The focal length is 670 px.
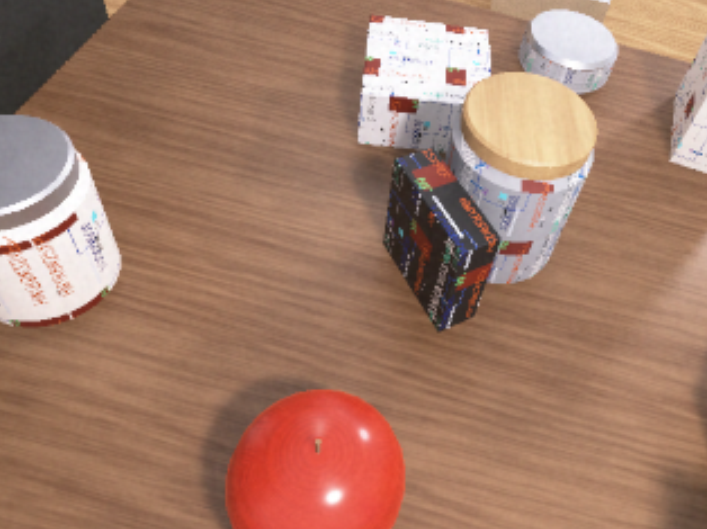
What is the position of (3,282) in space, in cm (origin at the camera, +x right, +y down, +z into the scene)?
(-17.2, 0.6, 37.2)

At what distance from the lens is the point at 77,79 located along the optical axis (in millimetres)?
536

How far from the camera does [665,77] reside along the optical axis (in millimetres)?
582

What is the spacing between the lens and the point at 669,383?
15.89 inches

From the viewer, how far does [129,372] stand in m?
0.402

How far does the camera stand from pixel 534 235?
0.394 metres

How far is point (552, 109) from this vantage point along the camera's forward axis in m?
0.372

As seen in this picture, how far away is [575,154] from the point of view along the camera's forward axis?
1.152 feet

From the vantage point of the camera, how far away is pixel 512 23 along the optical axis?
615mm
